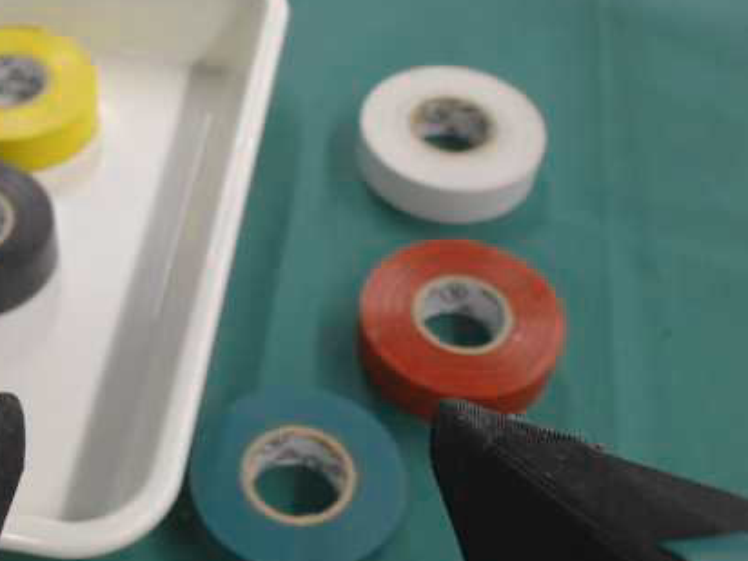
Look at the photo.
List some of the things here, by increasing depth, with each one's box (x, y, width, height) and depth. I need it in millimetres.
- red tape roll: [359, 240, 207, 178], 432 mm
- white tape roll: [359, 65, 187, 158], 488 mm

